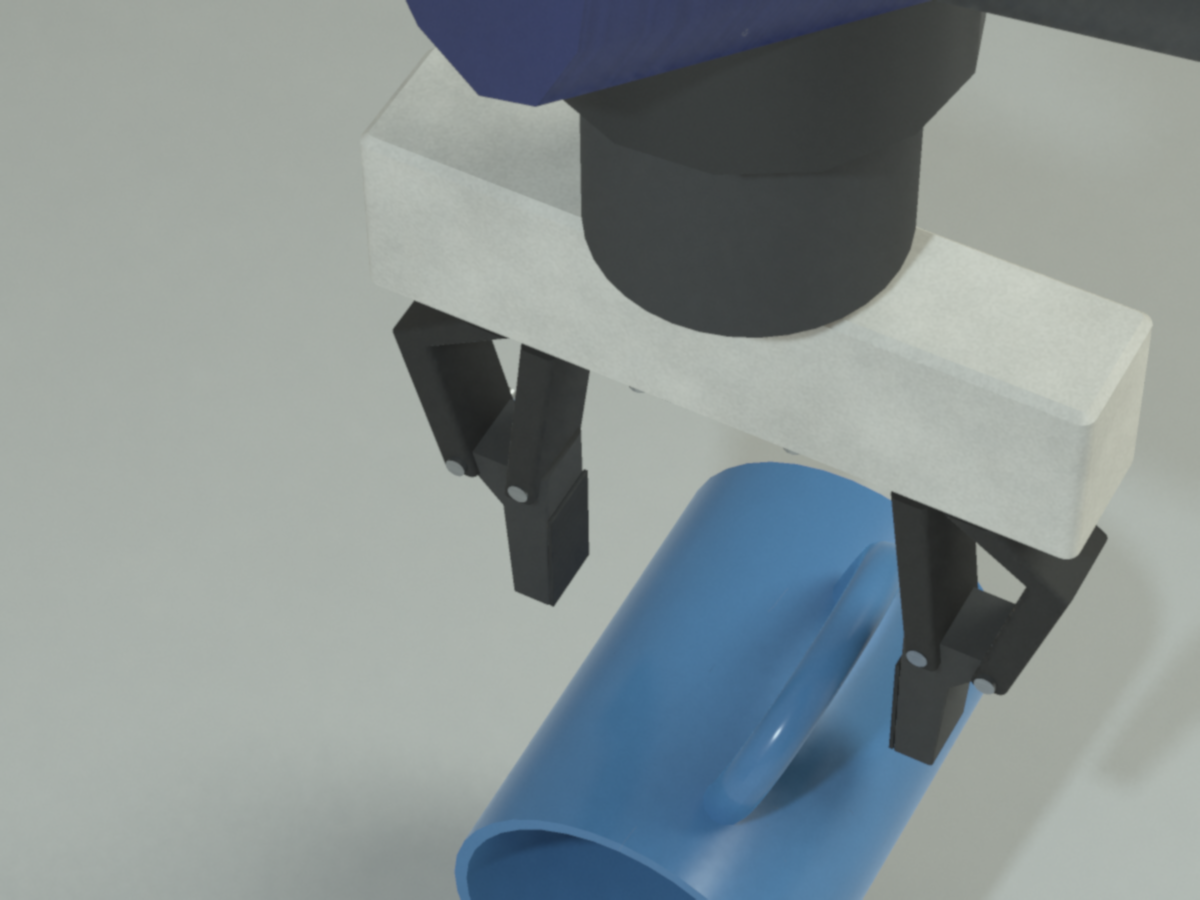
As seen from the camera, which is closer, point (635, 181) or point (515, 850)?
point (635, 181)

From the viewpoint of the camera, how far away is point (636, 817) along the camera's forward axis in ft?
2.87

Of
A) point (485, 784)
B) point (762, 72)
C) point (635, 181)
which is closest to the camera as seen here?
point (762, 72)

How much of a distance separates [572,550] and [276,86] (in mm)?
435

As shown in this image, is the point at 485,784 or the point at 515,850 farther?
the point at 485,784

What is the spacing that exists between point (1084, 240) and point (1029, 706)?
0.21 meters

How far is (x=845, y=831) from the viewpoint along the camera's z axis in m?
0.90

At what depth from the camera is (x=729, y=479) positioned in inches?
37.21

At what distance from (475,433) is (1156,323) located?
37.5cm

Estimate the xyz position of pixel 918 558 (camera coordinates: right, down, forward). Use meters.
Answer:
(0.063, 0.021, 0.825)

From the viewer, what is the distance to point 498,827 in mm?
889

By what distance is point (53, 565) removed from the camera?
1.12 metres

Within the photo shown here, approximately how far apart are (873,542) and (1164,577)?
21.0cm

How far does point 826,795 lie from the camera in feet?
2.93

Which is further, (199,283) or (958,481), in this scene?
(199,283)

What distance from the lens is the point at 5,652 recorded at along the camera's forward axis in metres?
1.09

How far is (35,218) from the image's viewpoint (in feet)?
4.09

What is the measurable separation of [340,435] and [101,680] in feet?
0.39

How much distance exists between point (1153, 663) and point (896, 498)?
0.936 ft

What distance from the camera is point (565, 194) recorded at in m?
0.80

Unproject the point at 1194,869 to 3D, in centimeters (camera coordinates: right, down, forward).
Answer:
(14.5, 10.2, 102.2)

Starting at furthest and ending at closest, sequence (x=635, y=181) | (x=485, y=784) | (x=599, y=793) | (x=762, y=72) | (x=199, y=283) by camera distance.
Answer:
(x=199, y=283), (x=485, y=784), (x=599, y=793), (x=635, y=181), (x=762, y=72)

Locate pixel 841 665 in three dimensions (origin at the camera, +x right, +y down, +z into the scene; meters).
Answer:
(0.050, 0.044, 0.862)
